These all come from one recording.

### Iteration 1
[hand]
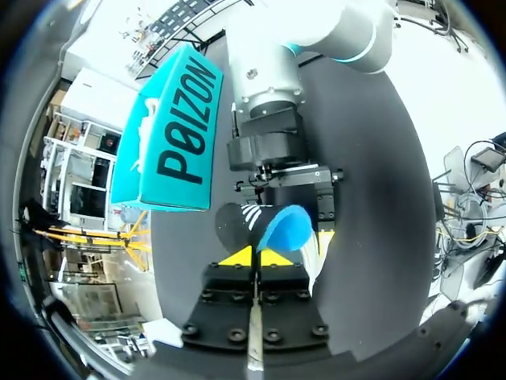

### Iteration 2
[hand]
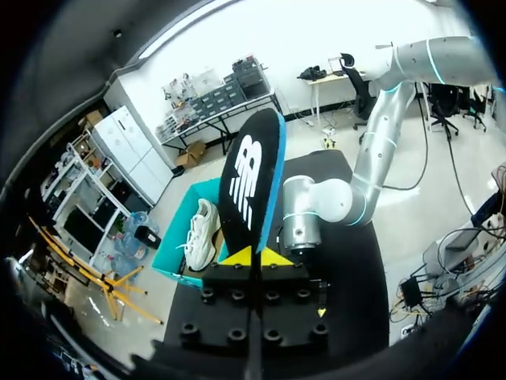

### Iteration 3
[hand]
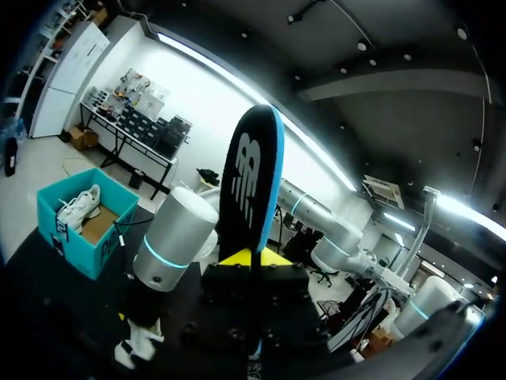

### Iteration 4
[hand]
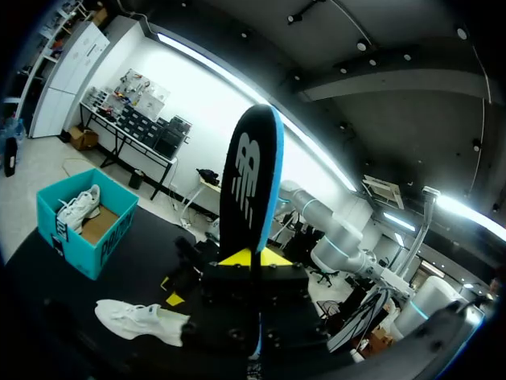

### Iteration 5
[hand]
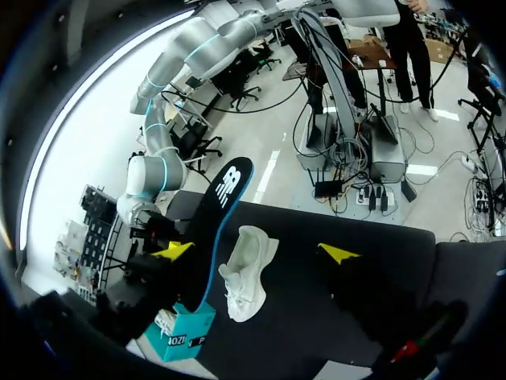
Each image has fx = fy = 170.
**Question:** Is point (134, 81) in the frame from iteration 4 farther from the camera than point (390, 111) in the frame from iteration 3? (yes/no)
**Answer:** Yes.

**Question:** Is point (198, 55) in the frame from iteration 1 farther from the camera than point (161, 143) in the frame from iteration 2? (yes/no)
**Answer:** No.

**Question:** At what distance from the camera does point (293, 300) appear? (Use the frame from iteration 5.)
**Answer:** Approx. 14.6 inches.

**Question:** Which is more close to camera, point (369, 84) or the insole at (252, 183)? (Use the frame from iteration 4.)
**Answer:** The insole at (252, 183).

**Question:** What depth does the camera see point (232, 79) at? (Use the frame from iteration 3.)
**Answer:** Approx. 103.3 inches.

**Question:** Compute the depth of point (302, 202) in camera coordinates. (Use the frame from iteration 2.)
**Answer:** Approx. 15.9 inches.

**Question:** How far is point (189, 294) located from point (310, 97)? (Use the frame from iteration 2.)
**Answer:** Approx. 126.4 inches.

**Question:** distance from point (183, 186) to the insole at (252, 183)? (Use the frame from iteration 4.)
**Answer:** Approx. 135.3 inches.

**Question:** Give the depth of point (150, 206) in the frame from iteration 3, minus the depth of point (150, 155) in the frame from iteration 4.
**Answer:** -18.5 inches.

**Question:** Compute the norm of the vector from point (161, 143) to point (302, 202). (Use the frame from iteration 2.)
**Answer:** Approx. 145.4 inches.

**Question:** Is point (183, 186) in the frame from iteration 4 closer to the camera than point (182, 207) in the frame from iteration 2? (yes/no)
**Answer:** No.

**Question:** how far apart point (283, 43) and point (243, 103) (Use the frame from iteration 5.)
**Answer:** Approx. 139.9 inches.

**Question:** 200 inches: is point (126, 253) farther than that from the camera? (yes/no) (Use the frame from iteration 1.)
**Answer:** No.

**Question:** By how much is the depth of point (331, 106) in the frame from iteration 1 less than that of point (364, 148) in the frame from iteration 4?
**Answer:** 141.1 inches.

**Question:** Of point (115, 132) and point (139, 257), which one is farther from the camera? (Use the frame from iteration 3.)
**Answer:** Point (115, 132).

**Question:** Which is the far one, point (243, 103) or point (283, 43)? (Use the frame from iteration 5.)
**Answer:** Point (283, 43).

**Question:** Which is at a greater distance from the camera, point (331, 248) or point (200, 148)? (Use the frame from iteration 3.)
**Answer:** Point (200, 148).

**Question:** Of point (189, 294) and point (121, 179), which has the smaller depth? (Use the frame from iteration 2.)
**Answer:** Point (189, 294).

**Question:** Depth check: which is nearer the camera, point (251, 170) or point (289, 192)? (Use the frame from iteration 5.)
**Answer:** Point (251, 170).

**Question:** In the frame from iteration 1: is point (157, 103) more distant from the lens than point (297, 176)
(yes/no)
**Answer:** Yes.

